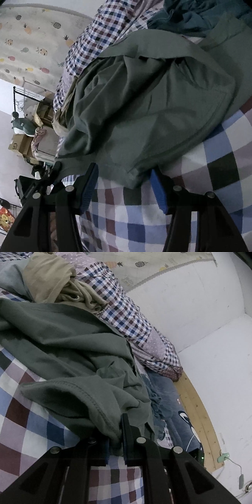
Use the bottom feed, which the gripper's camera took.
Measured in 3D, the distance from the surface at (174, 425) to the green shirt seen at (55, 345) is 0.839 m.
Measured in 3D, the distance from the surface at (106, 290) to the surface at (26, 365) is 0.643 m.
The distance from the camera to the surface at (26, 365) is 0.116 m.
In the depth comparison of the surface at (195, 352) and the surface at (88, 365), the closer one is the surface at (88, 365).
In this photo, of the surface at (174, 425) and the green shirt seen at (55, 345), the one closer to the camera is the green shirt seen at (55, 345).
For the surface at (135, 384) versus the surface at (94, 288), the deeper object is the surface at (94, 288).
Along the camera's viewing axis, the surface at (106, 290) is 0.538 m out.
